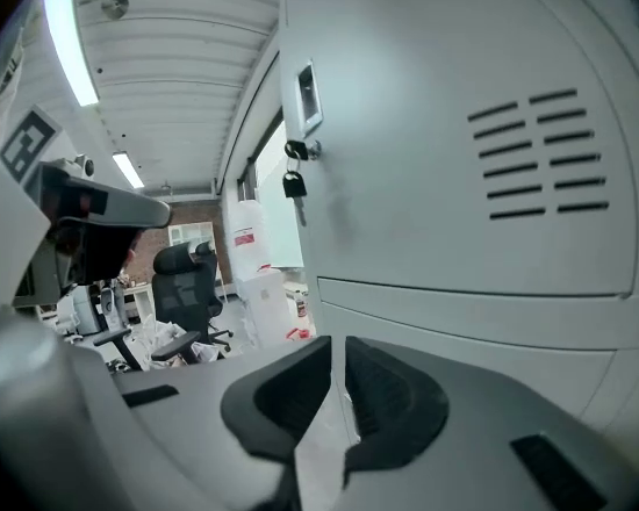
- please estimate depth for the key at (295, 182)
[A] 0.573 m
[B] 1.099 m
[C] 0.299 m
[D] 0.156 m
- [D] 0.156 m
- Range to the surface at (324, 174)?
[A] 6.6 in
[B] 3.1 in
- [A] 6.6 in
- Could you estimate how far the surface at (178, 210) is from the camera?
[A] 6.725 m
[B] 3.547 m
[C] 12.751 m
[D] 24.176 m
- [B] 3.547 m
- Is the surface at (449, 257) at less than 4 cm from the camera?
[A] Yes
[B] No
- [B] No
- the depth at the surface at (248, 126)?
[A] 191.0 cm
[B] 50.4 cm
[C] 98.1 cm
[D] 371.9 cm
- [A] 191.0 cm
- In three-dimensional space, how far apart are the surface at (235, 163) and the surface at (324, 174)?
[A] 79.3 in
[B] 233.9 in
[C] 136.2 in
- [C] 136.2 in
